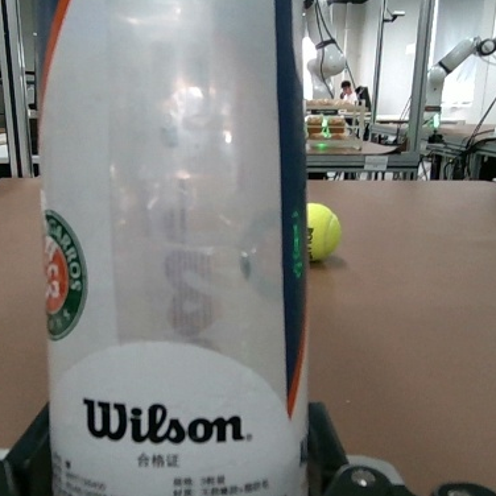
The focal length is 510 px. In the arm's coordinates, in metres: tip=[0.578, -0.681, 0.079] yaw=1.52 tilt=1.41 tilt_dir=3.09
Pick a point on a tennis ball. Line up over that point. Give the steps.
Tennis ball: pixel (325, 227)
Spot straight below the gripper: below the picture
Error right in the picture ≈ 0.132 m
Error up in the picture ≈ 0.424 m
Picture right, in the arm's axes = (cos(yaw), sin(yaw)) = (cos(1.52), sin(1.52)) = (0.051, 0.999)
Picture up, in the arm's axes = (-sin(yaw), cos(yaw)) = (-0.999, 0.051)
Move = error right × picture right + error up × picture up = 0.132 × (0.051, 0.999) + 0.424 × (-0.999, 0.051) = (-0.417, 0.153) m
Goal = tip + move = (0.578, -0.681) + (-0.417, 0.153) = (0.161, -0.528) m
Length of the move = √((-0.417)² + 0.153²) = 0.444 m
Lined up before moving (within 0.02 m)? 0.444 ≥ 0.02, so no
